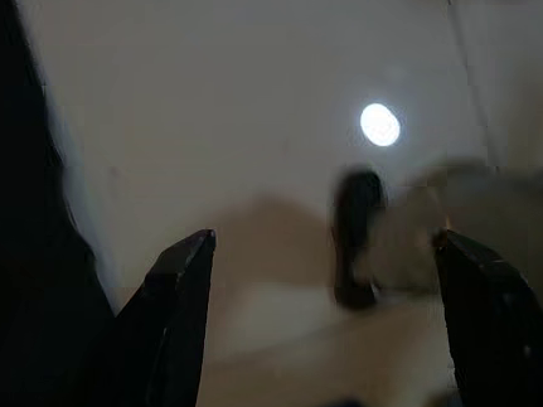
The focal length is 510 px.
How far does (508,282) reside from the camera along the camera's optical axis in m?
0.085

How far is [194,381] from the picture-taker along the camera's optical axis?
9.2cm

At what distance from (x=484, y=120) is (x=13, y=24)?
0.632 metres

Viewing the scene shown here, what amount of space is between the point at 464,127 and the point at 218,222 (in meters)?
0.358

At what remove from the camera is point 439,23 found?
0.683 meters

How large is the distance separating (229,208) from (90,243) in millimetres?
182

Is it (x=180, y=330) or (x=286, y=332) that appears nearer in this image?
(x=180, y=330)

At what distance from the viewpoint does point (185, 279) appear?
0.091 m

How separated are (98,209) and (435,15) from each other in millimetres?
521

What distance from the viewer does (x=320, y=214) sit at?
674 millimetres

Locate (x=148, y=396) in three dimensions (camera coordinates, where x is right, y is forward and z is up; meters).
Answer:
(-0.017, 0.071, -0.027)

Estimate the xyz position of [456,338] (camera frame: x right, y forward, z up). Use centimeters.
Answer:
(3.8, 10.3, -2.8)

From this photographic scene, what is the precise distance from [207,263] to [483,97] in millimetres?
675

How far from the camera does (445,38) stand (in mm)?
683

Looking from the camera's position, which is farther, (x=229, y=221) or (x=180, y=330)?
(x=229, y=221)

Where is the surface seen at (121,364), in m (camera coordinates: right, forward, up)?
(-0.021, 0.073, -0.023)

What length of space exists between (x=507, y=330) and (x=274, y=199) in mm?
593

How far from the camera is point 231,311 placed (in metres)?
0.669

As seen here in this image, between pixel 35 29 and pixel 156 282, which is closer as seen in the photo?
pixel 156 282

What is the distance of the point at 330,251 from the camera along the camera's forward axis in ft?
2.221

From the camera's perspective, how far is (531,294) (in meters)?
0.084
